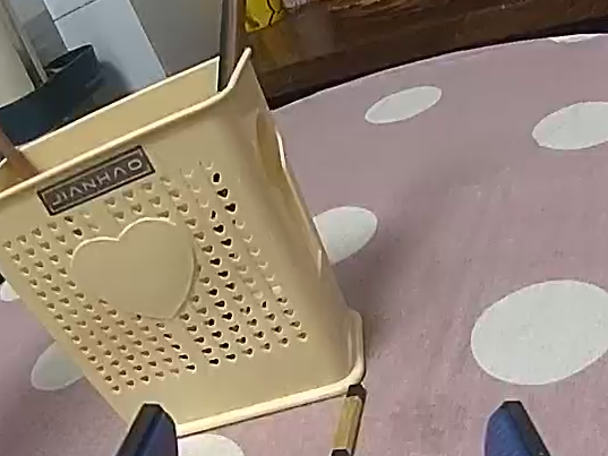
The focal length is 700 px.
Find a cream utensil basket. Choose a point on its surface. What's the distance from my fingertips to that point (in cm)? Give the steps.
Where the fingertips would meet: pixel (334, 431), depth: about 12.9 cm
Cream utensil basket: pixel (160, 241), depth: about 28.3 cm
Forward = object depth - fingertip depth = 28.3 - 12.9 = 15.4 cm
Right of the fingertips: about -7.1 cm
Down from the fingertips: about -3.6 cm
Total distance = sqrt(forward^2 + right^2 + down^2) = sqrt(15.4^2 + (-7.1)^2 + (-3.6)^2) = 17.3 cm
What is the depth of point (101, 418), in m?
0.38
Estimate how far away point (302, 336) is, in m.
0.31
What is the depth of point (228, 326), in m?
0.31
